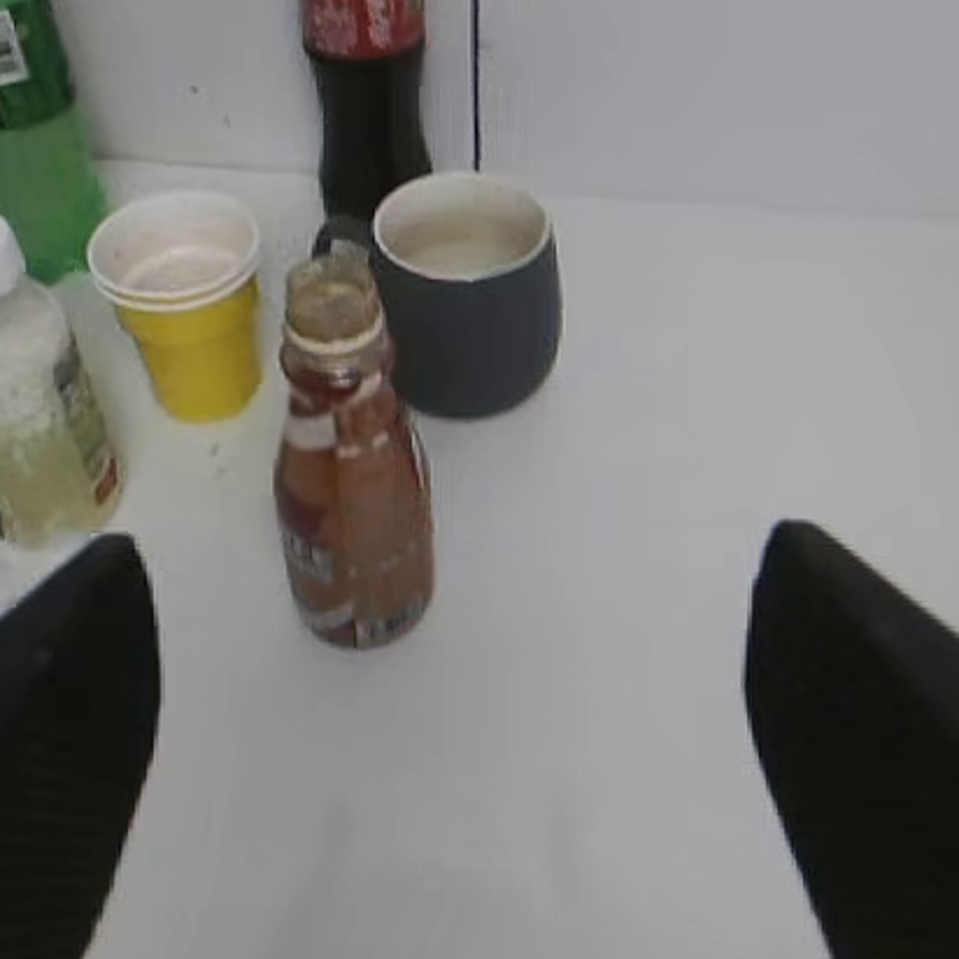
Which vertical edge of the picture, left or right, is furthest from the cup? Right.
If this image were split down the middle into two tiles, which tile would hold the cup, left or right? Left.
